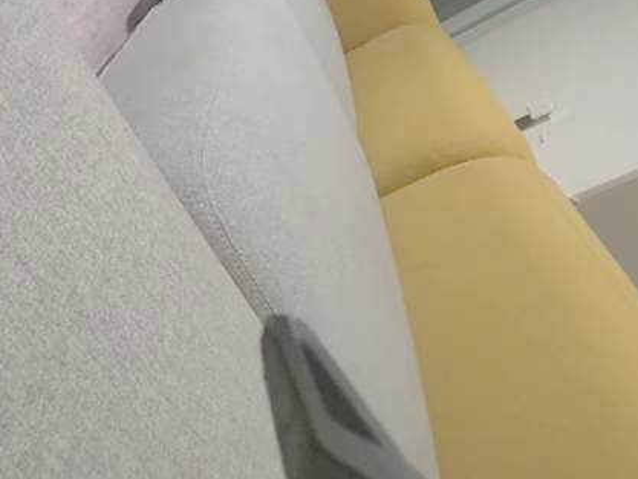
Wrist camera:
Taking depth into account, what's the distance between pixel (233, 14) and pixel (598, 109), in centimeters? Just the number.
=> 153
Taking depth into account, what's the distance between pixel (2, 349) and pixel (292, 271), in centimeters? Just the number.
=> 50
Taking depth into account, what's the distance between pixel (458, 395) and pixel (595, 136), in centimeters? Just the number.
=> 135
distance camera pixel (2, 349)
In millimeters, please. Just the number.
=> 195
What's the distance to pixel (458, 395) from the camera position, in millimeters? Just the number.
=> 1137
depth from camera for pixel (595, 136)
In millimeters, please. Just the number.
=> 2279
